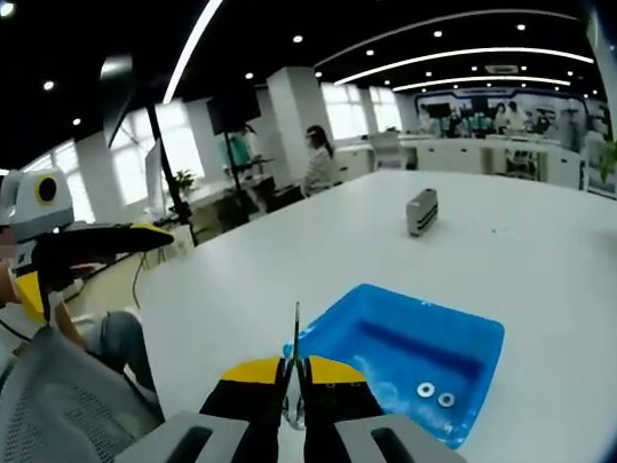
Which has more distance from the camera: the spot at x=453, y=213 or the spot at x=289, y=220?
The spot at x=289, y=220
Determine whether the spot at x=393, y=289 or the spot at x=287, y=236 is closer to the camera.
The spot at x=393, y=289
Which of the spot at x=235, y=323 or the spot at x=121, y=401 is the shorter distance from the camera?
The spot at x=121, y=401
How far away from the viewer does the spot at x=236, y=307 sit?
0.351 m
